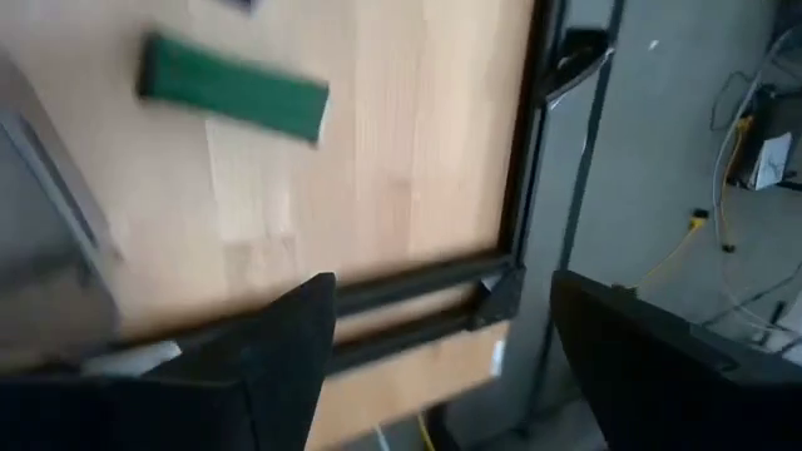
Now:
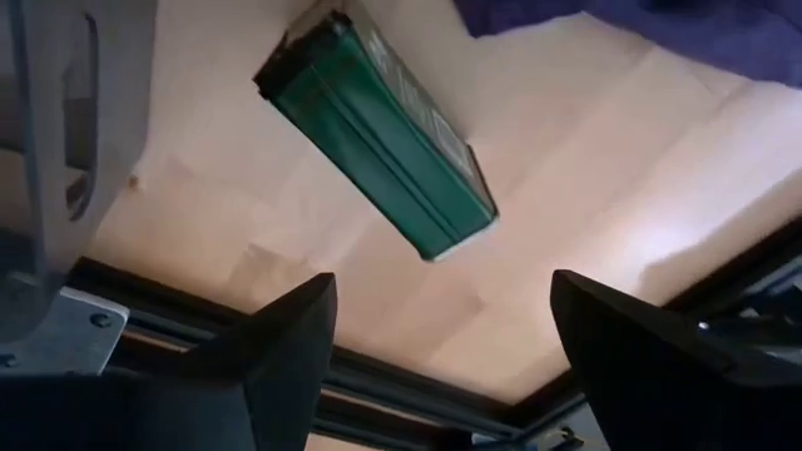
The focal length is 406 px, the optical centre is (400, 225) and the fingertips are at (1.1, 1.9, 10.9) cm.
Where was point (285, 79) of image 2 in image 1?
[151, 77]
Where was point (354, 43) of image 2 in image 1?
[166, 49]
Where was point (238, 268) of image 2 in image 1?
[228, 270]
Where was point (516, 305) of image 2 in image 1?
[428, 165]
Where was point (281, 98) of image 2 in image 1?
[156, 89]
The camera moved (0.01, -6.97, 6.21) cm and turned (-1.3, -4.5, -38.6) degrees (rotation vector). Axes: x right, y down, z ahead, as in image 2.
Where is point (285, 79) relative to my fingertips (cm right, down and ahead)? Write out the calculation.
Match in image 1: (151, 77)
Lens distortion: small
Without the rotation = (151, 77) rotated by (1.3, 4.5, 38.6) degrees = (332, -39)
Parallax in y = -39 - 79 = -118 px
Pixels from centre = -39 - 225 = -264 px
Depth = (focal length · move down - pixels from centre · move ahead) / parallax = (406 · (-6.97) - (-264) · 6.21) / (-118) = (-2829.82 - (-1639.44)) / (-118) = -1190.38 / (-118) = 10.1 cm
Right of the camera = (x - centre x) · depth / focal length = (285 - 400) · 10.1 / 406 = -2.9 cm
Down from the camera = (y - centre y) · depth / focal length = (79 - 225) · 10.1 / 406 = -3.6 cm
From the fingertips = (right, down, depth) - fingertips = (-2.9, -3.6, 10.1) - (1.1, 1.9, 10.9) = (-4.0, -5.5, -0.8) cm
Between the fingers? no
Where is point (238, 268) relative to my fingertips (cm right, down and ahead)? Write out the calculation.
Match in image 1: (228, 270)
Lens distortion: small
Without the rotation = (228, 270) rotated by (1.3, 4.5, 38.6) degrees = (274, 157)
Parallax in y = 157 - 268 = -111 px
Pixels from centre = 157 - 225 = -68 px
Depth = (focal length · move down - pixels from centre · move ahead) / parallax = (406 · (-6.97) - (-68) · 6.21) / (-111) = (-2829.82 - (-422.28)) / (-111) = -2407.54 / (-111) = 21.7 cm
Right of the camera = (x - centre x) · depth / focal length = (238 - 400) · 21.7 / 406 = -8.7 cm
Down from the camera = (y - centre y) · depth / focal length = (268 - 225) · 21.7 / 406 = 2.3 cm
From the fingertips = (right, down, depth) - fingertips = (-8.7, 2.3, 21.7) - (1.1, 1.9, 10.9) = (-9.8, 0.4, 10.8) cm
Between the fingers? no
